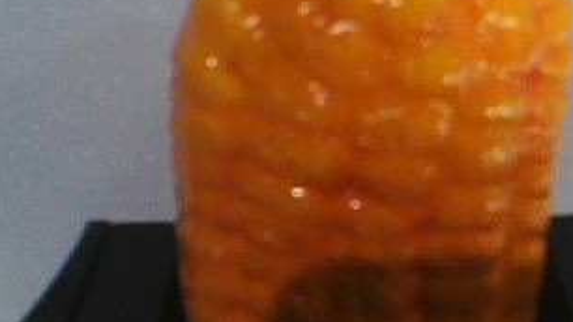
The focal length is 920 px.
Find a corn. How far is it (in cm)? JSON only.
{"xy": [377, 51], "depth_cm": 8.6}
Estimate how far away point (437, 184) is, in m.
0.087
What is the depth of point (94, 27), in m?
0.128
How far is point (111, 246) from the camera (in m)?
0.104
